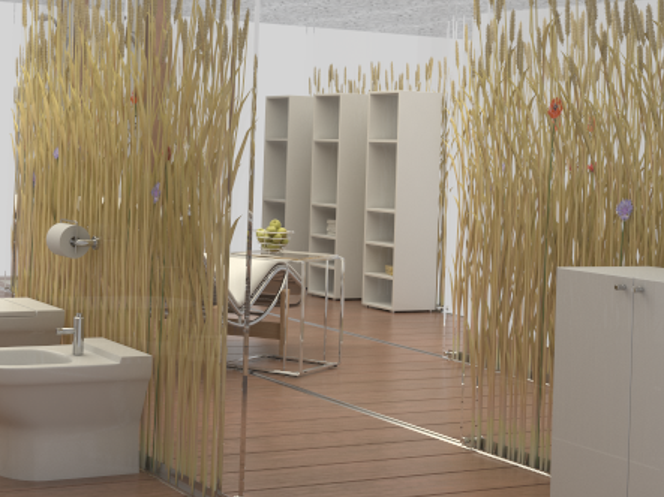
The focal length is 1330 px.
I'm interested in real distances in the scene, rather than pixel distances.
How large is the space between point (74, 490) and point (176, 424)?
1.18ft

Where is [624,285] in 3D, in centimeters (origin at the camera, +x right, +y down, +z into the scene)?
(77, 9, 372)

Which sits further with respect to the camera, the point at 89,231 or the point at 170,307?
the point at 89,231

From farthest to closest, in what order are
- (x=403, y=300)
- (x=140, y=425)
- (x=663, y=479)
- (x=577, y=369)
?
1. (x=403, y=300)
2. (x=140, y=425)
3. (x=577, y=369)
4. (x=663, y=479)

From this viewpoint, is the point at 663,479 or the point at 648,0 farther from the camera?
the point at 648,0

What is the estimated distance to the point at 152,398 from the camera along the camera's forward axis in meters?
4.17

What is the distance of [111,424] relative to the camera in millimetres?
4184

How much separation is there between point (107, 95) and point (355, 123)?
515 centimetres

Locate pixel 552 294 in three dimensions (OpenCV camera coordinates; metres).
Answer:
(0.71, 0.14, 4.50)

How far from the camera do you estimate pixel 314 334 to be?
7722mm

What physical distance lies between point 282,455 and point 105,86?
1399mm

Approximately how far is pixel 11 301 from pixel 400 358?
101 inches

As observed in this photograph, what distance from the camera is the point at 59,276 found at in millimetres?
4853

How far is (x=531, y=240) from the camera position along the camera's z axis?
4.58m

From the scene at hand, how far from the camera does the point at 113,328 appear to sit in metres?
4.43

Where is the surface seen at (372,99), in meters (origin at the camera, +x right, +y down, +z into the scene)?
(0.28, -1.02, 9.17)

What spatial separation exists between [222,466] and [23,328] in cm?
124

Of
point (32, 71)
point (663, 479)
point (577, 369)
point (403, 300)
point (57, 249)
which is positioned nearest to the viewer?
point (663, 479)

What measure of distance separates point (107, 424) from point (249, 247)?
815mm

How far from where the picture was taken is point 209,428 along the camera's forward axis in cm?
385

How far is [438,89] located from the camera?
358 inches

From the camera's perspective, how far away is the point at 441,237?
9096mm
